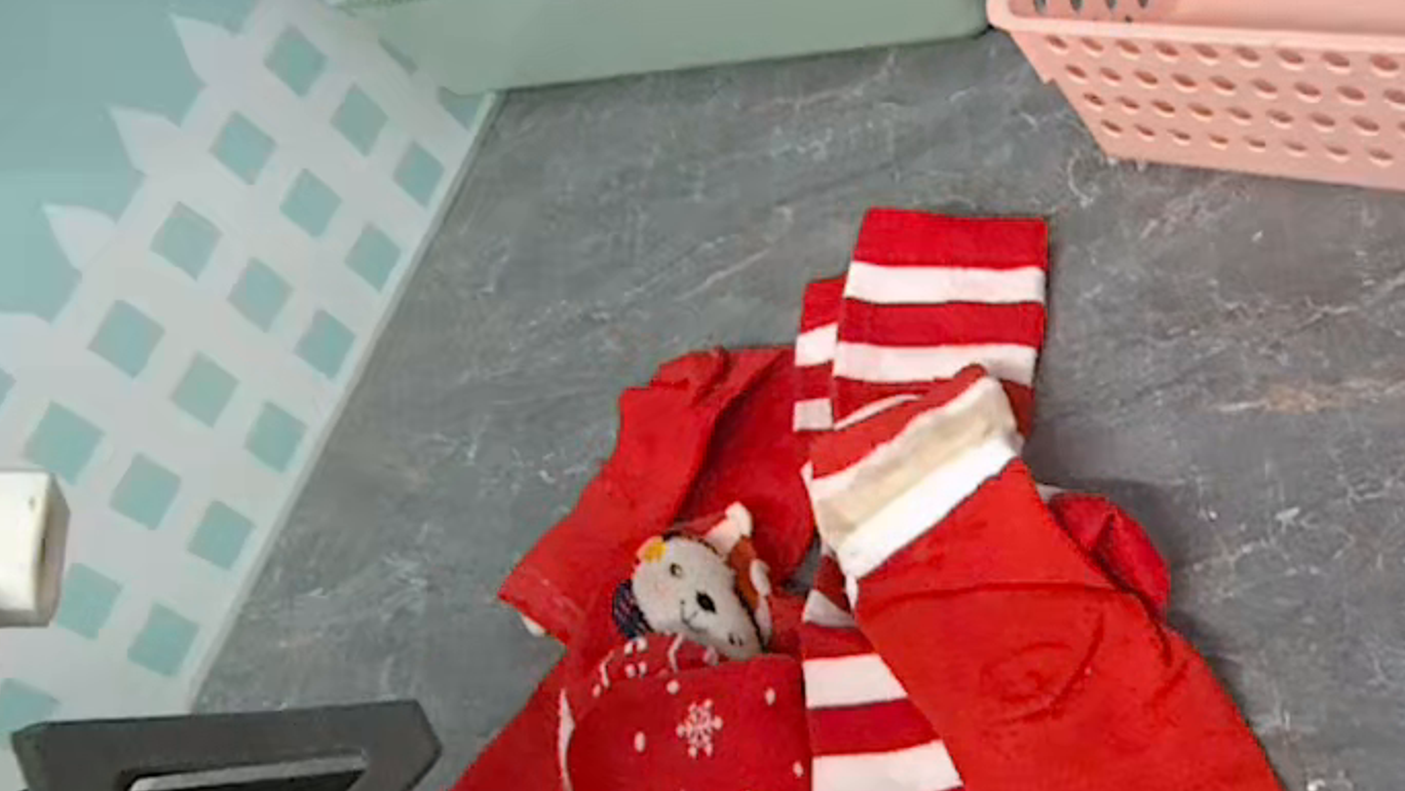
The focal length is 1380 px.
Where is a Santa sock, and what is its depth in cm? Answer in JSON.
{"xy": [937, 317], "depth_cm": 52.8}
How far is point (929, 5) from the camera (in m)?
0.610
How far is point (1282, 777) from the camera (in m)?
0.393
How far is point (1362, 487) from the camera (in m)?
0.425
